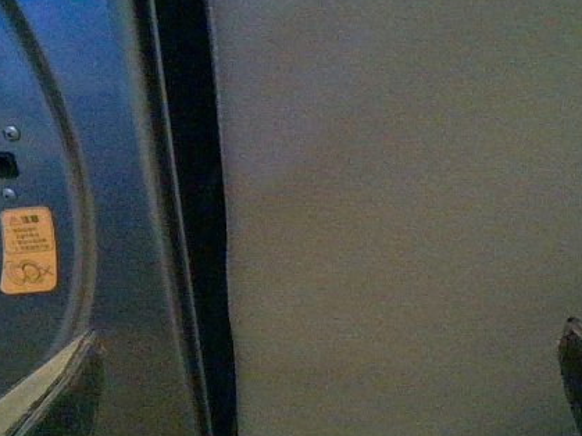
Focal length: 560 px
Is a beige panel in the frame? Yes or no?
yes
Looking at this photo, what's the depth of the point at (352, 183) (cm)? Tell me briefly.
Somewhere near 30.1 cm.
